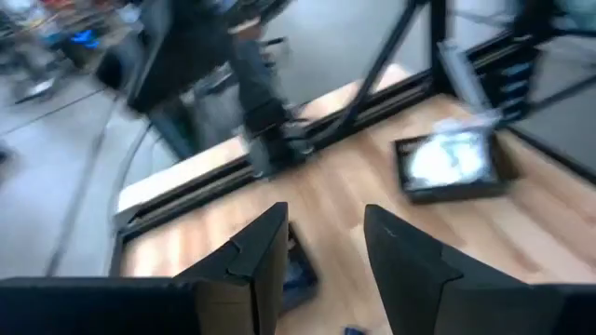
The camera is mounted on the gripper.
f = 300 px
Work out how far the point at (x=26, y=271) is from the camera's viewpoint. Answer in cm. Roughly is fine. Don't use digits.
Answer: Two hundred ten centimetres.
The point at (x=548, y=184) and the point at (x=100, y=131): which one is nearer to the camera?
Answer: The point at (x=548, y=184).
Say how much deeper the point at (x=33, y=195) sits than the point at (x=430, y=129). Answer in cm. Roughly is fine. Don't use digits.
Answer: Two hundred twenty-seven centimetres.
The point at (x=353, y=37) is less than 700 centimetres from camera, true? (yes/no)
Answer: Yes.
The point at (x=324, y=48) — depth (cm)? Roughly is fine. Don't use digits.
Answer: Three hundred eleven centimetres.
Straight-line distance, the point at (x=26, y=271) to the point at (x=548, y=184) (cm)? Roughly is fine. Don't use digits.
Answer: Two hundred ninety-one centimetres.
